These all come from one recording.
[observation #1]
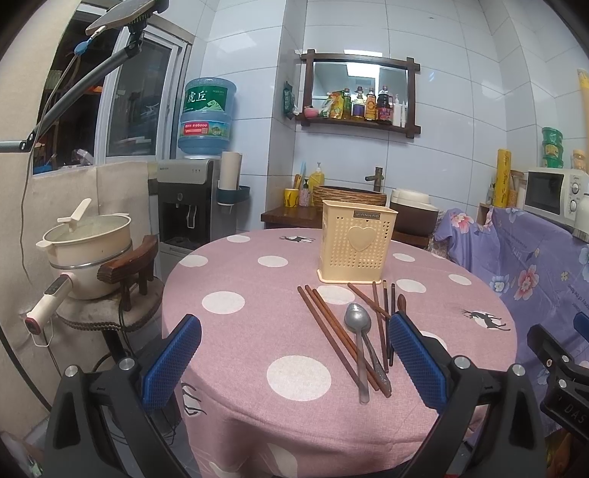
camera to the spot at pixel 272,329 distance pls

30.3 cm

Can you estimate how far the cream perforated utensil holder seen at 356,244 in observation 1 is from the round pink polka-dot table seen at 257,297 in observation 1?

20.9 cm

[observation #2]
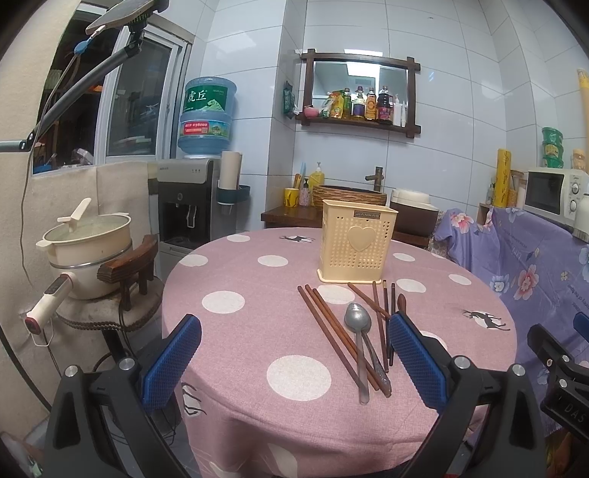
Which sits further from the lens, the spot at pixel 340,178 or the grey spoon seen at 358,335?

the spot at pixel 340,178

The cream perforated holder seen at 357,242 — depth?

43.3 cm

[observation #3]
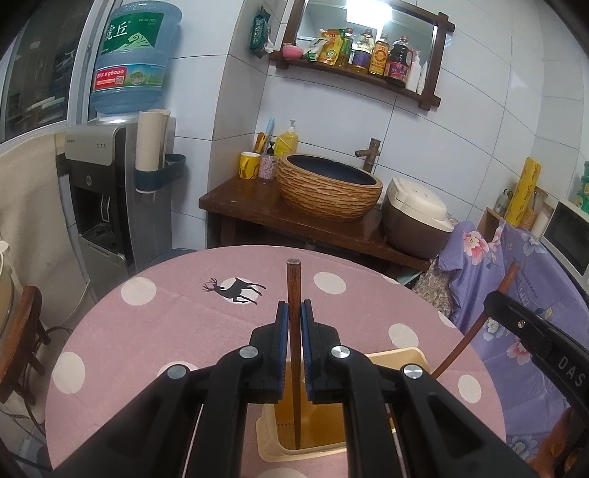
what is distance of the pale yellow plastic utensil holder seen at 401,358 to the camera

18.0 cm

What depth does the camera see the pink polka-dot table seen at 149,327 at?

29.0 cm

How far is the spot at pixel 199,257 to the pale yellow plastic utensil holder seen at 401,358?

41.8 cm

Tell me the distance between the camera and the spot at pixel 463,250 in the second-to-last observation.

82.2 cm

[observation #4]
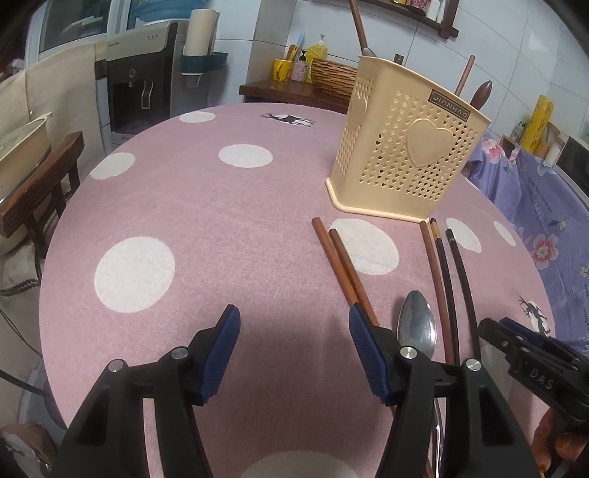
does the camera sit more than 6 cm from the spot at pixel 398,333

yes

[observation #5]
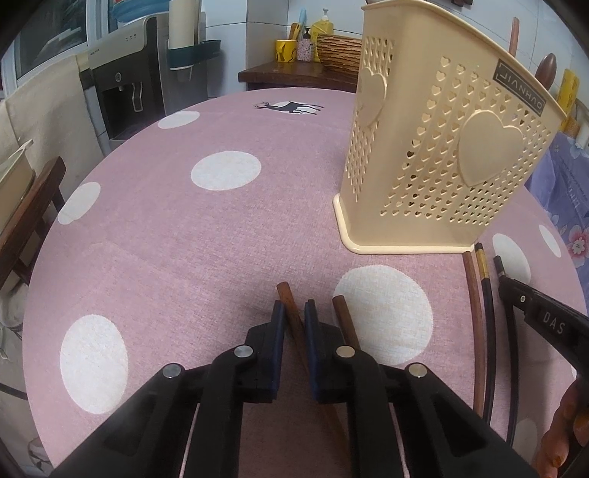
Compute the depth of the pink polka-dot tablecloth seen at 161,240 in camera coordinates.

15.6 cm

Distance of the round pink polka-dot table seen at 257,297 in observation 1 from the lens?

38.2 cm

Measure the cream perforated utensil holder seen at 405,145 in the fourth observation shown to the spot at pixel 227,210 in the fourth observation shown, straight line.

17.3 cm

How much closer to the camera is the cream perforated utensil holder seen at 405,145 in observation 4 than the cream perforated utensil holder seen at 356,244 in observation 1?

25.1 cm

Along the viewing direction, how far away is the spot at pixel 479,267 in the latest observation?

15.8 cm

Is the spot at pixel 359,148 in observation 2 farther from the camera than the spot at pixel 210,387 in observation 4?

yes

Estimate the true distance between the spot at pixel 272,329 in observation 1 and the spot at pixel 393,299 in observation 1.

23.3 cm

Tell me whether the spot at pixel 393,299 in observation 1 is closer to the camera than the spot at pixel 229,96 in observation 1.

yes

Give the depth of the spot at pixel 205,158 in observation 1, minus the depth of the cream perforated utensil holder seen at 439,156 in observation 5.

87.8 cm

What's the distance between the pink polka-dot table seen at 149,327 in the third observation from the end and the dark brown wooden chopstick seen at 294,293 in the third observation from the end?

30.5 cm

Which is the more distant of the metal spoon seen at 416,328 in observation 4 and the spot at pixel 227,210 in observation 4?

the spot at pixel 227,210 in observation 4

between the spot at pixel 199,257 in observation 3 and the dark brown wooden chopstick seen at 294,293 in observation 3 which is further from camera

the spot at pixel 199,257 in observation 3

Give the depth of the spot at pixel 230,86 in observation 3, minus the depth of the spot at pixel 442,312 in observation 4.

48.2 cm

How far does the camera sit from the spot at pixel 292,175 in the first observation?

148.3 cm

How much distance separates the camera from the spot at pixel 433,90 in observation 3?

74.2 cm

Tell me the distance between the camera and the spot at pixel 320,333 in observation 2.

30.2 cm

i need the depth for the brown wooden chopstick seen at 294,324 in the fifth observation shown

12.3 cm

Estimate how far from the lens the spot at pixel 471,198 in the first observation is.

119.1 cm

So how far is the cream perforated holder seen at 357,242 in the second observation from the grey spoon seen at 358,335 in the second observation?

19.0 cm

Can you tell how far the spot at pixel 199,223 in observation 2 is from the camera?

98.6 cm

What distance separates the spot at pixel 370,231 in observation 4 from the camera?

22.6 cm

